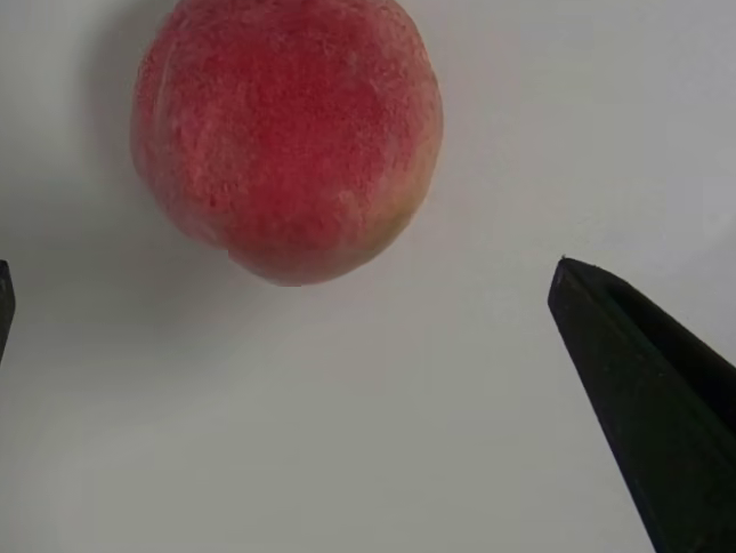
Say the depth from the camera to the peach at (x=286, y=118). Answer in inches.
5.7 inches.
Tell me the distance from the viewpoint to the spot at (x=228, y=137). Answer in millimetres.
144 millimetres.
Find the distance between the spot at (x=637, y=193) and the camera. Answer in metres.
0.219 metres.
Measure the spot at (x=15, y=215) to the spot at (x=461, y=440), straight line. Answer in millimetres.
159 millimetres.
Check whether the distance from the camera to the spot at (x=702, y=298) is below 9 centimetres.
Nope.
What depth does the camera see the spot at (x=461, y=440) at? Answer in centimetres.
23.5 centimetres.
